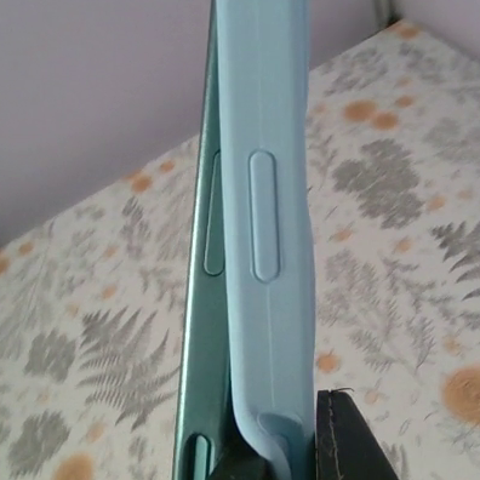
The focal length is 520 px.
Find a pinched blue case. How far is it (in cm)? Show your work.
Location: (267, 187)
Edges: (224, 236), (310, 234)
Size in the image = √((310 − 224)² + (236 − 234)²) = 86 px
Actual size ≈ 1.1 cm
Depth = focal length × actual size ÷ size in the image = 520 × 1.1 ÷ 86 = 6.7 cm
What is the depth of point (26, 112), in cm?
63.4
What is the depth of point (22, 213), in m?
0.719
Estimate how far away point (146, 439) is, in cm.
44.4
